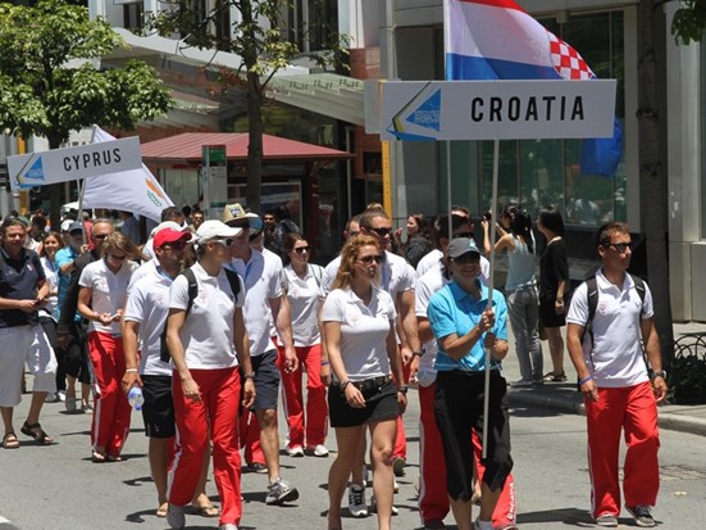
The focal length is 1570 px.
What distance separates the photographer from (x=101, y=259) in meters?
12.8

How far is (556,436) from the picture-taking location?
13.4 m

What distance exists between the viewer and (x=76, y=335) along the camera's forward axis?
47.8ft

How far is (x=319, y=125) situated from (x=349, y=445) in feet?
83.2

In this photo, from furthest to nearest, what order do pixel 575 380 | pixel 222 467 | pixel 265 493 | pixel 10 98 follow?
pixel 10 98 > pixel 575 380 > pixel 265 493 > pixel 222 467

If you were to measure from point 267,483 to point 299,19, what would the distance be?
919 inches

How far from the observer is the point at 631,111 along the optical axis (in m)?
23.8

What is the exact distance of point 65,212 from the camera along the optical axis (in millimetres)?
38608

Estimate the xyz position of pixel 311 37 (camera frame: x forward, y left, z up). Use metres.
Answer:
(32.78, 0.85, 4.72)

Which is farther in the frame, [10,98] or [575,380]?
[10,98]

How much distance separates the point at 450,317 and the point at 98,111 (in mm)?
20461

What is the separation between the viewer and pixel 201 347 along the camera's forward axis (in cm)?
927

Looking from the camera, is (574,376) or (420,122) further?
(574,376)

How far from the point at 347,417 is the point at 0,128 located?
64.6 ft

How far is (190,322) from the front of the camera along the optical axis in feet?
30.4

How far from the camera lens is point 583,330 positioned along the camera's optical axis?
9.53 m

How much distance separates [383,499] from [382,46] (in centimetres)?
2120

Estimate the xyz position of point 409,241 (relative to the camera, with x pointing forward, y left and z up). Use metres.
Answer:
(14.86, -0.53, 0.22)

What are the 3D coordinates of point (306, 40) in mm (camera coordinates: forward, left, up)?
(30127, 883, 4290)

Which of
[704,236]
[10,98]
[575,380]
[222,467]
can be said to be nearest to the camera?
[222,467]

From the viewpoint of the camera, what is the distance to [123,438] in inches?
494

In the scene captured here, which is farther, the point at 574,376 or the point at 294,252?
the point at 574,376

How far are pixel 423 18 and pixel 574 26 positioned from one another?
3593mm
